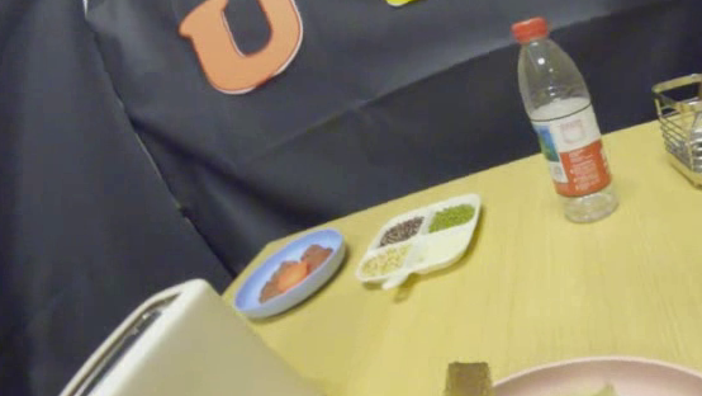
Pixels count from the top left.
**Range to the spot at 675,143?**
0.338 metres

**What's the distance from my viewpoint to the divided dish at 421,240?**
0.491 metres

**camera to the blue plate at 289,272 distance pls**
0.590 metres

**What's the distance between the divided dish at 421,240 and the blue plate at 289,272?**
0.214 metres

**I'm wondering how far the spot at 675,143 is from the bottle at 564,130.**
0.153 metres

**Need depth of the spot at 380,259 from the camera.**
0.497 metres

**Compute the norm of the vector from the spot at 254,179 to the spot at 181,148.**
0.236 metres

